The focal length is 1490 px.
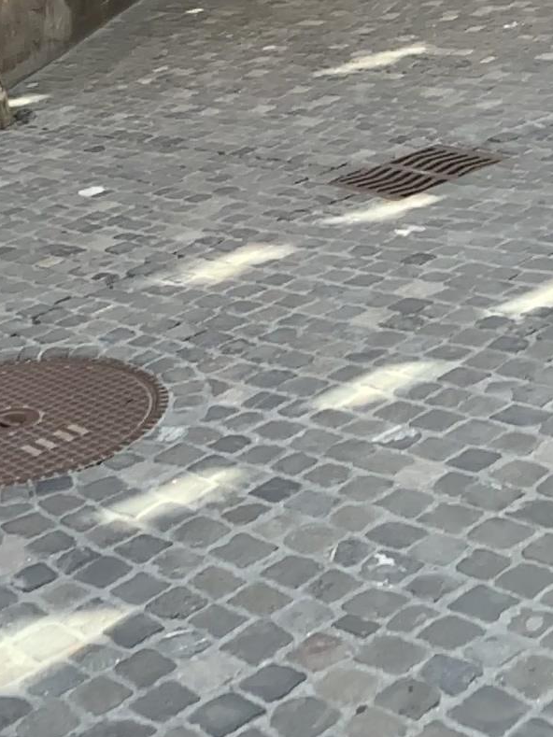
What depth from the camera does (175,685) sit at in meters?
2.44

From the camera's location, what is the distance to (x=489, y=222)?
448cm

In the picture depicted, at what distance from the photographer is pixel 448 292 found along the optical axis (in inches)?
156

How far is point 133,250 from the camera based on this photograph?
4.70 metres

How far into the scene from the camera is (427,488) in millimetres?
2945

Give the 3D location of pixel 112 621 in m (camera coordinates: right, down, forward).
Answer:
(-0.29, 0.44, 2.64)

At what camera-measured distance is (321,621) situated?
2.56 meters

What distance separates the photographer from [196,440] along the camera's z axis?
330 centimetres

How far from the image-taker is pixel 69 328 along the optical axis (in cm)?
409

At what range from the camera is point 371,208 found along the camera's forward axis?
478 cm
